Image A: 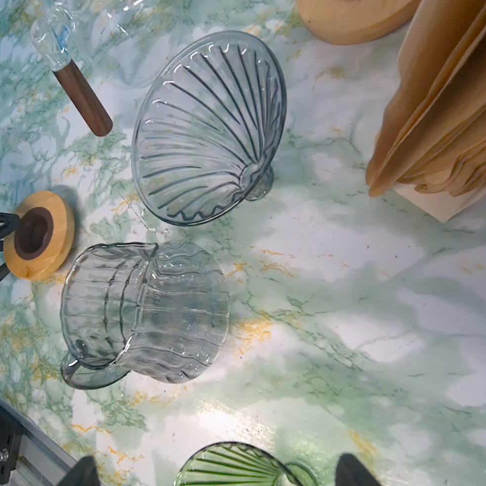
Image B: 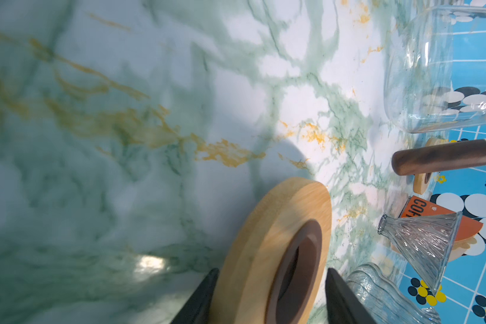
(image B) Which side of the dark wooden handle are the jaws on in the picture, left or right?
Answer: Left.
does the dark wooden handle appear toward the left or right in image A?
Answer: Left.
